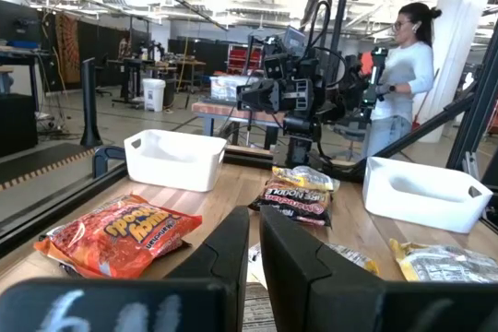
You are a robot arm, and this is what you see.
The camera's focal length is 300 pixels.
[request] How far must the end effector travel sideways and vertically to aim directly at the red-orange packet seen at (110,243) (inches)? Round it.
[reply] 5 to the left and 5 down
